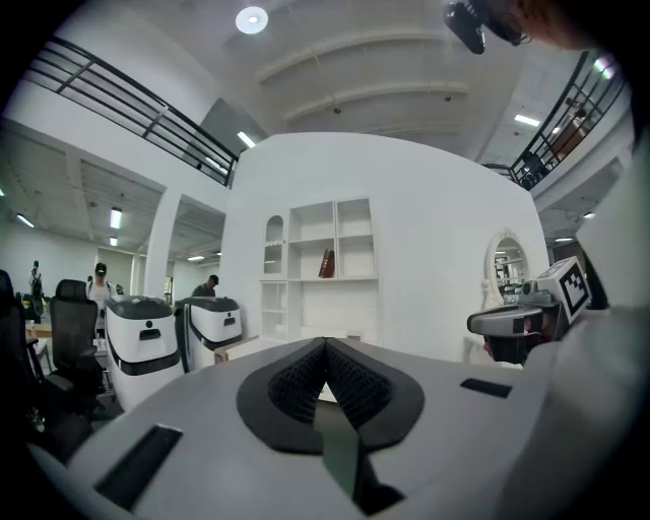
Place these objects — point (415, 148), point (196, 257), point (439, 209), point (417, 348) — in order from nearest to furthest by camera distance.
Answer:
point (417, 348) < point (439, 209) < point (415, 148) < point (196, 257)

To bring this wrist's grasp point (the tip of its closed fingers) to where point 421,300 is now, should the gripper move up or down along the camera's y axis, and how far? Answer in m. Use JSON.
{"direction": "down", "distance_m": 0.268}

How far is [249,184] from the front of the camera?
2.104 m

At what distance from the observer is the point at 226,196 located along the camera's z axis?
2.233m

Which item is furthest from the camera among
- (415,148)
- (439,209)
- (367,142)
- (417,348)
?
(367,142)

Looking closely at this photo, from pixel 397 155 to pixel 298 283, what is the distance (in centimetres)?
171.2

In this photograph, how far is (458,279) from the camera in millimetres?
1031

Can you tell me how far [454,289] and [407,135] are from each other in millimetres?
3836

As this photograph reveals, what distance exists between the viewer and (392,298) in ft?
3.905

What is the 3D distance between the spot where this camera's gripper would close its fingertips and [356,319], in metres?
1.277

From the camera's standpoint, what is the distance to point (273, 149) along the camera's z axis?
209.3 cm

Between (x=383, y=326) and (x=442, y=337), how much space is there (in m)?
0.510

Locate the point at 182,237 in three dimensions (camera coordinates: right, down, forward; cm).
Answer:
(-390.2, -65.1, 327.5)

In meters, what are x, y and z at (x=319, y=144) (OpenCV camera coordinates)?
(-0.074, -1.570, 1.776)

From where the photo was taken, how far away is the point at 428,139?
263.2 centimetres

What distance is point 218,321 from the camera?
125.4cm

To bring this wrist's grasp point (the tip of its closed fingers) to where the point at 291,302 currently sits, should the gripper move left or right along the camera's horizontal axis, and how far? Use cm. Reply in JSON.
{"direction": "left", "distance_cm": 28.3}

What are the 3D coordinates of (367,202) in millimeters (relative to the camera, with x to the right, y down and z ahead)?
(350, -483, 1198)

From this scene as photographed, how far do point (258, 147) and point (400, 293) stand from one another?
316.7cm

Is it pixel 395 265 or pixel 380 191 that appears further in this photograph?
pixel 380 191

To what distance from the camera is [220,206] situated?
2.121 meters

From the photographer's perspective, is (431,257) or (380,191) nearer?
(431,257)

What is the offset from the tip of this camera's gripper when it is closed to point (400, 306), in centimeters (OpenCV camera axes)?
(61.4, 32.0, 104.7)

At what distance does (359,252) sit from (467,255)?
0.969 m

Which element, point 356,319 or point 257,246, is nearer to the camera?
point 356,319

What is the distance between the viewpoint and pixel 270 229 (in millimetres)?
1367

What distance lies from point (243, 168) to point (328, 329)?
9.499ft
